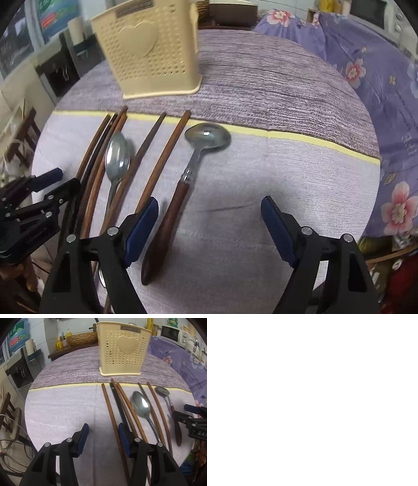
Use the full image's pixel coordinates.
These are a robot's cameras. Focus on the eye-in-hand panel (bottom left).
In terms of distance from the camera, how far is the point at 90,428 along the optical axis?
126 millimetres

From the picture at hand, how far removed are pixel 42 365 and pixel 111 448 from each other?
3.622 feet

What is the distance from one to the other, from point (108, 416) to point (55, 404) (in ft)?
0.401

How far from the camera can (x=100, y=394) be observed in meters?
0.173

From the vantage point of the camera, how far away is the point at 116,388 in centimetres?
17.6

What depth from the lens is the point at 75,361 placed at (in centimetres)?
30.9

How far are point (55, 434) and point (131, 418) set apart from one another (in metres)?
0.140

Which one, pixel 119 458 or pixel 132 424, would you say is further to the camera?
pixel 132 424

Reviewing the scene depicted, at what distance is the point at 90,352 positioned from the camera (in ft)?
1.275

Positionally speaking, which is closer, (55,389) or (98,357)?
(55,389)

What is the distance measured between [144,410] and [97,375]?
16.0 cm

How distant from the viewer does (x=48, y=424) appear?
126 millimetres

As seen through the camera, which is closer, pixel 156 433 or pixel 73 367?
pixel 156 433

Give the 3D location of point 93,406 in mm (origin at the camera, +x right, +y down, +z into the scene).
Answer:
(-20, 3, 154)

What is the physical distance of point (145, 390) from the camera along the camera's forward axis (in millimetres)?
182

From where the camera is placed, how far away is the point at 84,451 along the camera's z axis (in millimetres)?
101

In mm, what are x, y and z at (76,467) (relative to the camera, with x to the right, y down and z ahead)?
(-40, 92, 85)
